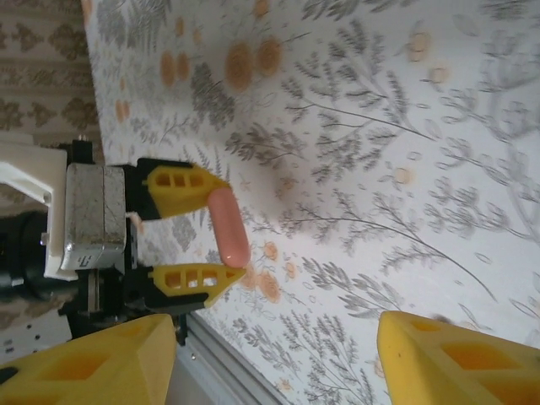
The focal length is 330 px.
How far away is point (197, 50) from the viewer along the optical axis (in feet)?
1.081

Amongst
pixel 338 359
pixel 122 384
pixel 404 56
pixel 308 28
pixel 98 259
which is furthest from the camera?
pixel 338 359

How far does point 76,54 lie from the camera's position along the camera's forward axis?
683 millimetres

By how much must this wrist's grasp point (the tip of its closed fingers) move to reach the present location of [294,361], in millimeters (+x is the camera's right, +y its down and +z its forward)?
(19, 111, 209)

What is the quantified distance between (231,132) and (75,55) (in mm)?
580

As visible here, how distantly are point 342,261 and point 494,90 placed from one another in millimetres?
137

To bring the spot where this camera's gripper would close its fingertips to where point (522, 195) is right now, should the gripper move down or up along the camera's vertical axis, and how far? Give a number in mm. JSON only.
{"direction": "up", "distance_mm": 39}

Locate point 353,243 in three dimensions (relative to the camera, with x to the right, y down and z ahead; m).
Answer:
(0.055, 0.028, 0.224)

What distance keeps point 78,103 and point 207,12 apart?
53.8 cm

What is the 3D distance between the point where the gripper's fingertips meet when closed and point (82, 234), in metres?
0.096

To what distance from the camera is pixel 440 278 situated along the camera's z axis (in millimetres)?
181

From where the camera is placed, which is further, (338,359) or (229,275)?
(338,359)

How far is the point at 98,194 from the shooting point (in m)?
0.146

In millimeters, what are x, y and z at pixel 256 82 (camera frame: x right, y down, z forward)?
(-13, -98, 269)

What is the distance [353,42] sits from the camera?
195 millimetres

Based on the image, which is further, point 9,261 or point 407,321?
point 9,261

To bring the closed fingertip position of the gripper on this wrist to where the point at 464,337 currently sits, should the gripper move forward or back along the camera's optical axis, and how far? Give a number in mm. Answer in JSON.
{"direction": "back", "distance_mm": 21}

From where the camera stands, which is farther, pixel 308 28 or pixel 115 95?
pixel 115 95

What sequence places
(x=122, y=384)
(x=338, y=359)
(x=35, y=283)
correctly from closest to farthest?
(x=122, y=384) < (x=35, y=283) < (x=338, y=359)

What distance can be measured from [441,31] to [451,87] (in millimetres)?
27

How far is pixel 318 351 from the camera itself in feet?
0.898

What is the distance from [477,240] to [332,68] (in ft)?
0.429

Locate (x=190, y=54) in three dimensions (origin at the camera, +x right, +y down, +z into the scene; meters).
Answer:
(-0.086, -0.155, 0.343)

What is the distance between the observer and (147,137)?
47.9 centimetres

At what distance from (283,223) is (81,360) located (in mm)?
212

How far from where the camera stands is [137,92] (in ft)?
1.558

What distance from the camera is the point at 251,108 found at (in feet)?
0.922
